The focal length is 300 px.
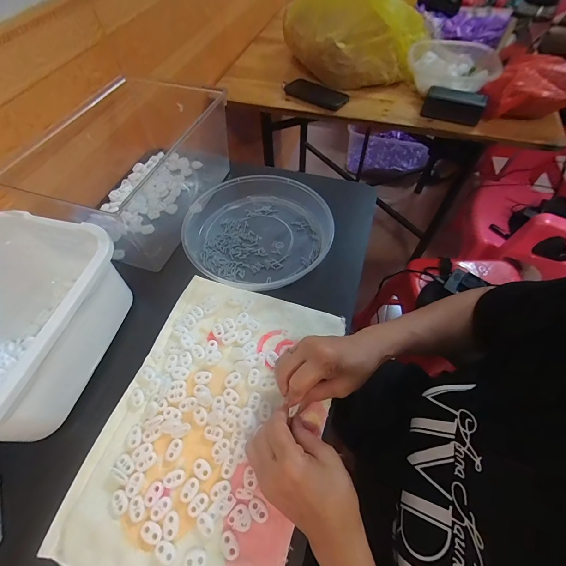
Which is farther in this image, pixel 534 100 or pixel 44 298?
pixel 534 100

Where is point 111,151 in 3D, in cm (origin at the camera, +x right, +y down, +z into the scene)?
(-33.7, -25.9, 58.0)

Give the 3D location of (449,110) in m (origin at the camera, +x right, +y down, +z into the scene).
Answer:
(0.398, -0.412, 0.706)

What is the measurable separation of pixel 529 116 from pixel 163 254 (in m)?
0.90

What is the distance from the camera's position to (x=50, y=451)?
36.8 cm

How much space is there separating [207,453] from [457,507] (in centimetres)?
24.2

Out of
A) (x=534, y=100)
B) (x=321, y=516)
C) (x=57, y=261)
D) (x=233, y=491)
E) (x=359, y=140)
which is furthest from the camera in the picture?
(x=359, y=140)

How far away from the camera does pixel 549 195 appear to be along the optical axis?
115.8cm

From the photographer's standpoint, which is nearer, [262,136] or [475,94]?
[475,94]

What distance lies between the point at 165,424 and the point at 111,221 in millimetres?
373

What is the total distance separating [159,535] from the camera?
0.945 feet

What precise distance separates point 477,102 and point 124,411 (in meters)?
0.92

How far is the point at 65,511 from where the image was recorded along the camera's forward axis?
12.01 inches

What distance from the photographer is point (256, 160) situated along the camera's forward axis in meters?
1.20

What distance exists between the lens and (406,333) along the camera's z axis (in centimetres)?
36.9

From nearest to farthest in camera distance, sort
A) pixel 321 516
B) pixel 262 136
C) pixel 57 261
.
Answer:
pixel 321 516 < pixel 57 261 < pixel 262 136

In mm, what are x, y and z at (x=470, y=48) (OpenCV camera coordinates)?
(520, -650, 820)

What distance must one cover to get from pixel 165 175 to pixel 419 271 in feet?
2.17

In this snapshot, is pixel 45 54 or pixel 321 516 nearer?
pixel 321 516

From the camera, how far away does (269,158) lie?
3.850 feet

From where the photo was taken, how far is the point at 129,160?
2.038ft

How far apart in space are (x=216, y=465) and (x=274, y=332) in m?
0.17

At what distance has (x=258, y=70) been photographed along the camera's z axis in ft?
2.95
